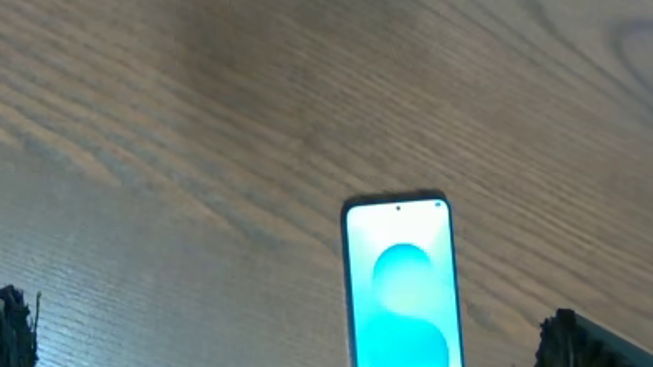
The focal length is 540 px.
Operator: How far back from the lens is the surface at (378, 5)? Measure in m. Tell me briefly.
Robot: Approximately 0.368 m.
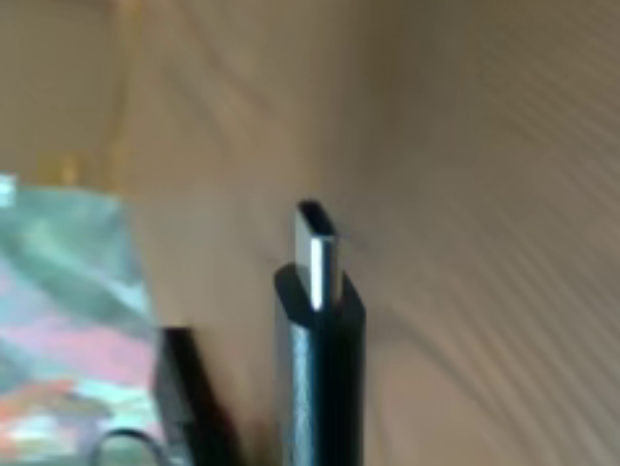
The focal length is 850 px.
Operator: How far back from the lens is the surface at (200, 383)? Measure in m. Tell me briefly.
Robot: Approximately 0.581 m.
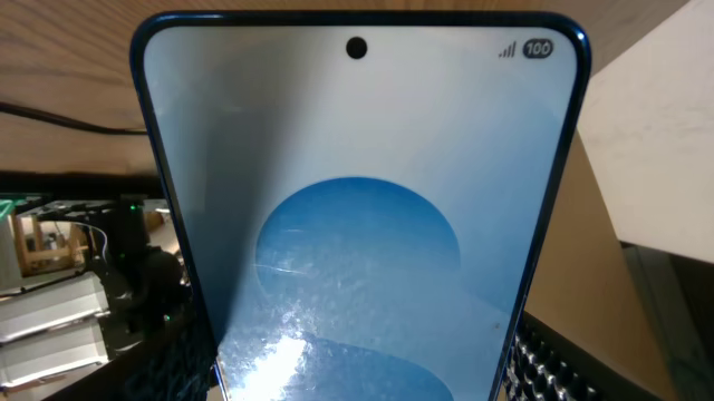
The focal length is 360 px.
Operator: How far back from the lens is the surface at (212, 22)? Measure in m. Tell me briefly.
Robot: Approximately 0.058 m.
